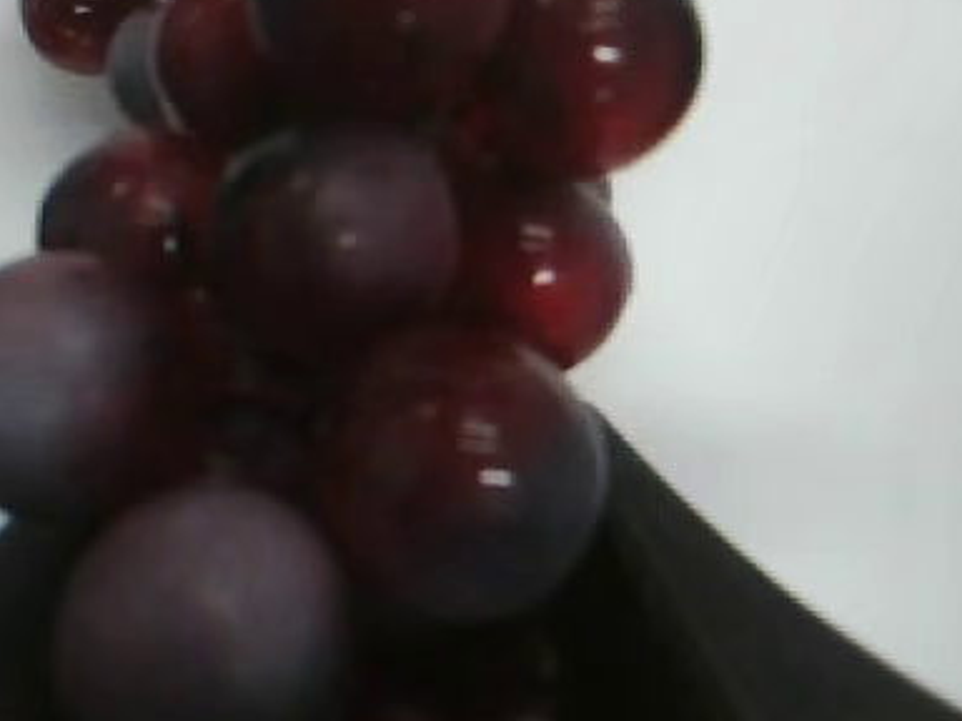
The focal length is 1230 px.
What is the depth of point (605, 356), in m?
0.21
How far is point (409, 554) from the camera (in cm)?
8.0
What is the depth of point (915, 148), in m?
0.20
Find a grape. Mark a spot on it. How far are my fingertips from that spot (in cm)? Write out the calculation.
Where the fingertips would meet: pixel (349, 515), depth ≈ 12.1 cm
Grape: pixel (201, 647), depth ≈ 7.4 cm
Forward = object depth − fingertip depth = 7.4 − 12.1 = -4.7 cm
Right of the fingertips ≈ -0.8 cm
Down from the fingertips ≈ -0.2 cm
Straight-line distance = √(forward² + right² + down²) = √((-4.7)² + (-0.8)² + (-0.2)²) = 4.8 cm
